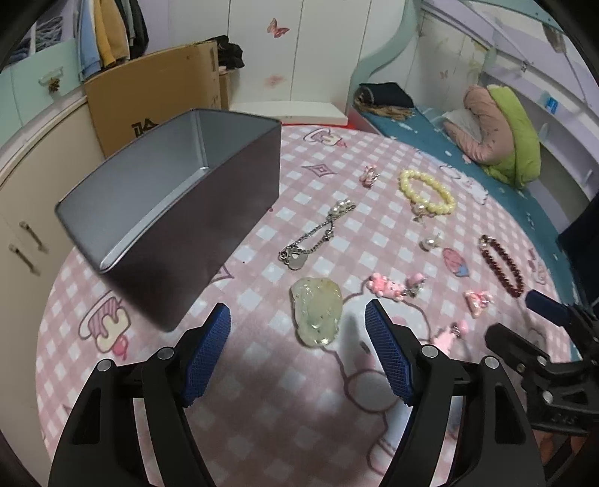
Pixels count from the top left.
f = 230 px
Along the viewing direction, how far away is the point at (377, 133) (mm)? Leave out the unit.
1046
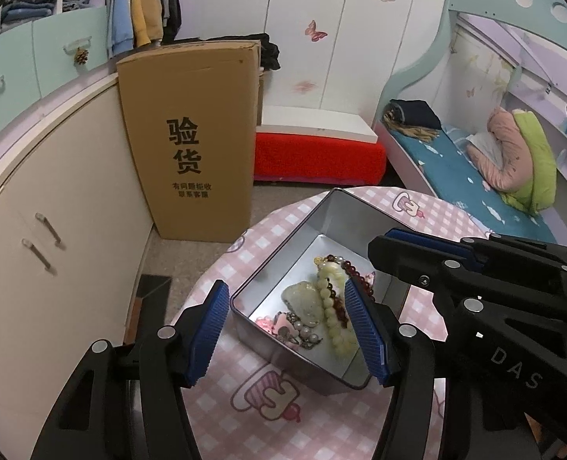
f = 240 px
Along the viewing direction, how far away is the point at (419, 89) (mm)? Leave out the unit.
1216
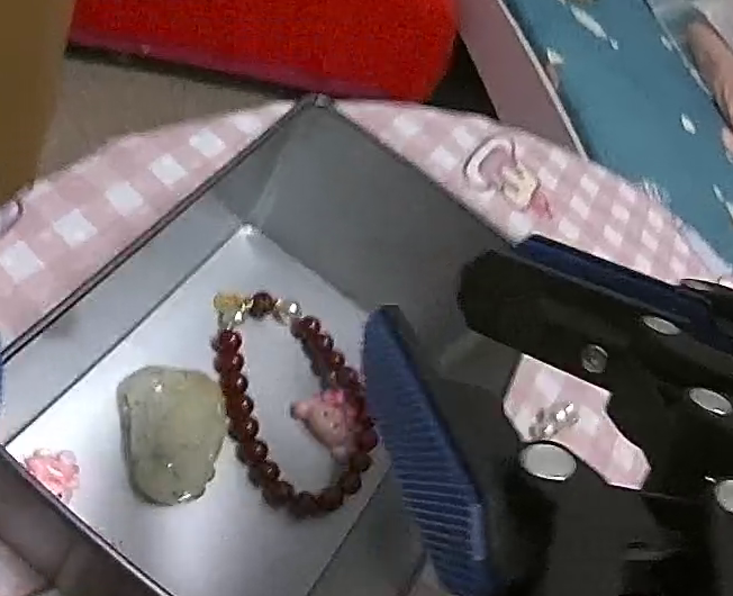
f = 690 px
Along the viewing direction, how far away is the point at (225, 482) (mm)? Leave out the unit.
200
